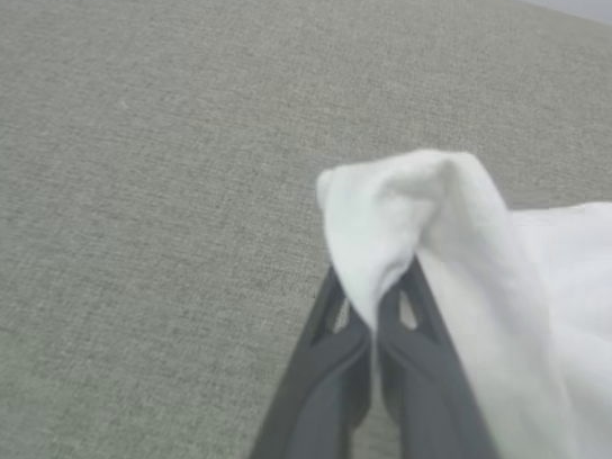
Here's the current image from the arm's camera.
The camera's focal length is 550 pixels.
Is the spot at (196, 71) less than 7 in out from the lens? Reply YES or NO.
NO

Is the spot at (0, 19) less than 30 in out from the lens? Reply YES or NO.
YES

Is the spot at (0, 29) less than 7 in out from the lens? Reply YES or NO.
NO

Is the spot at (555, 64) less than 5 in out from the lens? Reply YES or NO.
NO

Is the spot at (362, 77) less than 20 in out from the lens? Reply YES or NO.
YES

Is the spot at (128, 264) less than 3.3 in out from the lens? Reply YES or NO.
NO

